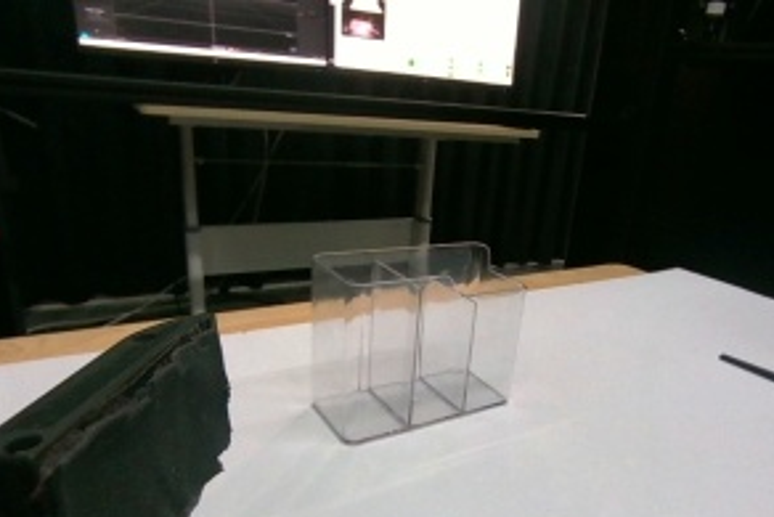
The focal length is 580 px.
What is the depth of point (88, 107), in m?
1.80
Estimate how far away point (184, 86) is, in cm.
102.3
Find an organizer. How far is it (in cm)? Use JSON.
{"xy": [417, 308], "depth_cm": 33.4}
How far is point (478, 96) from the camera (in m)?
1.95
